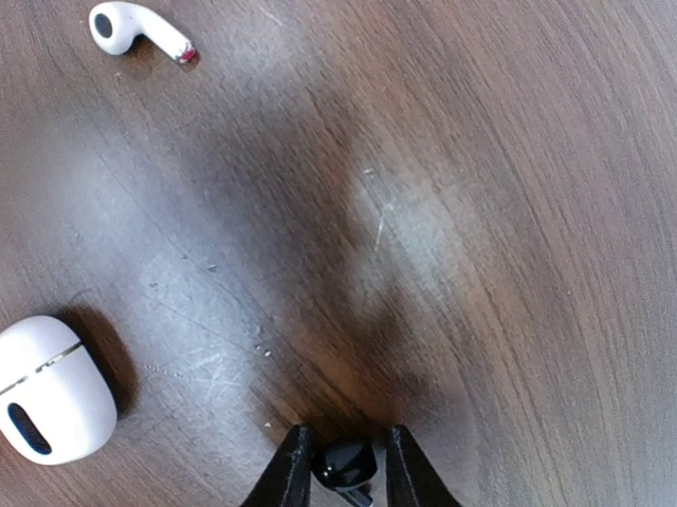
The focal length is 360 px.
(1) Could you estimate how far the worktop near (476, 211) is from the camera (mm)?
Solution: The camera is 86 mm from the worktop near (476, 211).
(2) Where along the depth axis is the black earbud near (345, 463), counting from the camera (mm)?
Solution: The depth is 86 mm.
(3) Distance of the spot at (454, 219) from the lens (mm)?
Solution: 86 mm or so.
